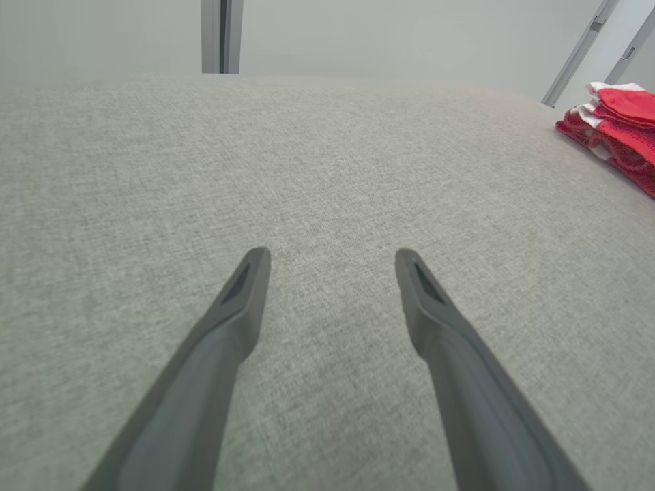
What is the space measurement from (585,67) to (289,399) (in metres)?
1.371

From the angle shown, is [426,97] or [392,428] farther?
[426,97]

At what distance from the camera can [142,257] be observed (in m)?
0.121

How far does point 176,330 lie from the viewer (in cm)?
10.6

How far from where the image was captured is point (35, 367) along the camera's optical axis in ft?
0.297

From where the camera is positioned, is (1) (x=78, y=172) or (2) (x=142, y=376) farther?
(1) (x=78, y=172)

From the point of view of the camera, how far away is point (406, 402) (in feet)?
0.345

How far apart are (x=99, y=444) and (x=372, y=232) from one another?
0.119m

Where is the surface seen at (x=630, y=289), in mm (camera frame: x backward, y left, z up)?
(-171, -165, -24)

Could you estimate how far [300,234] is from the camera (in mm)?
146

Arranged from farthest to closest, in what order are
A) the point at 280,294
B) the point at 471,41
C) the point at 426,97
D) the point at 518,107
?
the point at 471,41 → the point at 518,107 → the point at 426,97 → the point at 280,294

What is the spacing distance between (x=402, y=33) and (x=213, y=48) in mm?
388

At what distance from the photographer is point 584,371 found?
0.417 feet

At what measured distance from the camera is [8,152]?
14.9 cm

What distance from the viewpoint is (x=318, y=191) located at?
17.0 cm

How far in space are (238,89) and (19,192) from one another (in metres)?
0.158

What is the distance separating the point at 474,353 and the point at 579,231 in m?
0.187

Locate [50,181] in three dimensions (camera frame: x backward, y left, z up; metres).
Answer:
(-0.140, 0.115, 0.027)

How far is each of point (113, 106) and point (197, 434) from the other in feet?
0.675

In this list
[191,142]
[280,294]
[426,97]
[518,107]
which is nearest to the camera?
[280,294]

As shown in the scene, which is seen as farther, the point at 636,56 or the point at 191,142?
the point at 636,56

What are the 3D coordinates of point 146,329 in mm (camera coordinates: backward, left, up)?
(-104, 55, -25)

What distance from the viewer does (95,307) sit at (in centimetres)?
10.5
